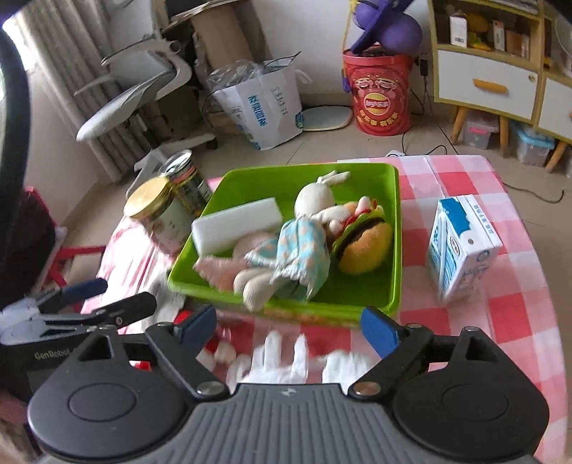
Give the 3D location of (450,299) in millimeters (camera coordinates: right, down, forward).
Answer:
(167, 53, 233)

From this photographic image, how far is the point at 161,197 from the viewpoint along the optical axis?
0.345 metres

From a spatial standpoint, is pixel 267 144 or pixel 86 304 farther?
pixel 267 144

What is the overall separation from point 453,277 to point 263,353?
206 millimetres

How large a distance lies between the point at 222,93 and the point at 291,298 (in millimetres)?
1031

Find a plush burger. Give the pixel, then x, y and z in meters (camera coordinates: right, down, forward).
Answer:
(365, 246), at (0.074, -0.001, 0.251)

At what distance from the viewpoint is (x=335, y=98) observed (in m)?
1.160

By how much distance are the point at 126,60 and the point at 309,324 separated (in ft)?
4.525

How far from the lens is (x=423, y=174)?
0.377 metres

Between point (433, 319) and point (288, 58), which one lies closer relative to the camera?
point (433, 319)

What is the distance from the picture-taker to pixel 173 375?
0.205 feet

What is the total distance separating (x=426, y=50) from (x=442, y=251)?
981mm

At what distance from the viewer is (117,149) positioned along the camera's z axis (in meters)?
1.288

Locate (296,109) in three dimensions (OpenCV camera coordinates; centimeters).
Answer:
(3.7, -61.5, 106.9)

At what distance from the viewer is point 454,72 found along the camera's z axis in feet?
1.923

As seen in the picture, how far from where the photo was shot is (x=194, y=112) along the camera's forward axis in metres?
1.587

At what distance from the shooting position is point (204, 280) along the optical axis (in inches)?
12.95

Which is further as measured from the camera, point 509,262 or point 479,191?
point 479,191

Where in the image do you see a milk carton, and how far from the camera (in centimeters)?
(461, 246), 18.1 centimeters
